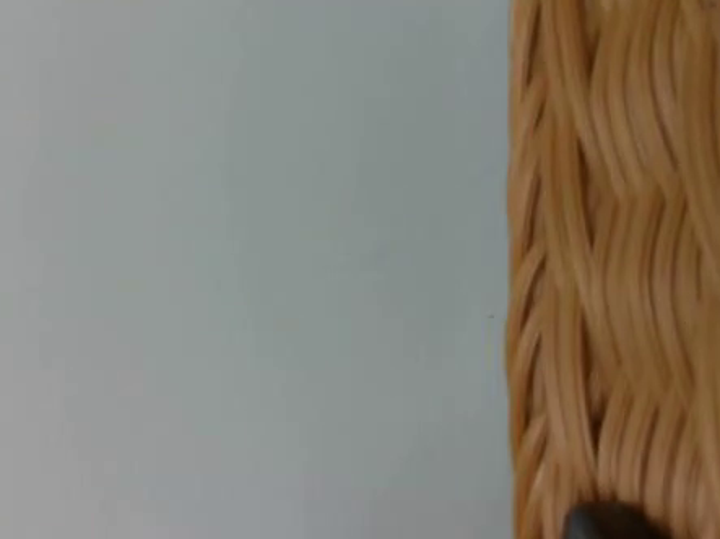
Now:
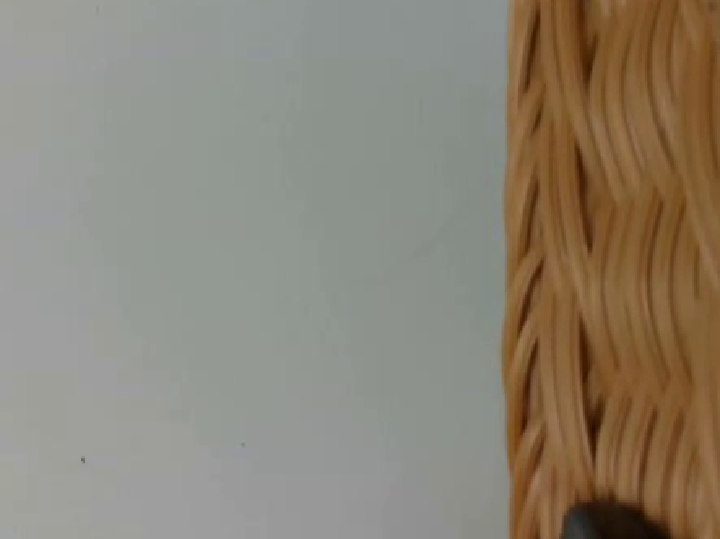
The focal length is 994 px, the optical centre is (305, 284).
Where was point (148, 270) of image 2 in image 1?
[19, 165]
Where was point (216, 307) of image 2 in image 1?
[99, 209]
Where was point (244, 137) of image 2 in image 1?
[130, 16]
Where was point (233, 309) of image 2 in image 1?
[118, 211]
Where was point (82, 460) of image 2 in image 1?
out of view
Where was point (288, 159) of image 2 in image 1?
[181, 44]
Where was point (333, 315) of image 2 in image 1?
[232, 221]
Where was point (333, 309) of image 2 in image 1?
[232, 214]
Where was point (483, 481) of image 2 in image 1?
[391, 400]
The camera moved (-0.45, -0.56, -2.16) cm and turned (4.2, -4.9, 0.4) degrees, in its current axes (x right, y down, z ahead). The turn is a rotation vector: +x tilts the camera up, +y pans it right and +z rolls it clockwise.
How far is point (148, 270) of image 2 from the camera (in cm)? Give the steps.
Same point in image 1: (19, 165)
Lens distortion: small
With the camera's turn undone = (19, 165) rotated by (-4.2, 4.9, -0.4) degrees = (110, 242)
Parallax in x = 110 - 148 = -38 px
Pixels from centre = 110 - 305 = -195 px
Depth = (focal length * move right - pixels from centre * move ahead) / parallax = (994 * (-0.45) - (-195) * (-2.16)) / (-38) = (-447.3 - 421.2) / (-38) = -868.5 / (-38) = 22.9 cm
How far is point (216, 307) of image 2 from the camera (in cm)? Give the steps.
Same point in image 1: (99, 209)
Lens distortion: small
With the camera's turn undone = (99, 209) rotated by (-4.2, 4.9, -0.4) degrees = (187, 284)
Parallax in x = 187 - 216 = -29 px
Pixels from centre = 187 - 305 = -118 px
Depth = (focal length * move right - pixels from centre * move ahead) / parallax = (994 * (-0.45) - (-118) * (-2.16)) / (-29) = (-447.3 - 254.88) / (-29) = -702.18 / (-29) = 24.2 cm
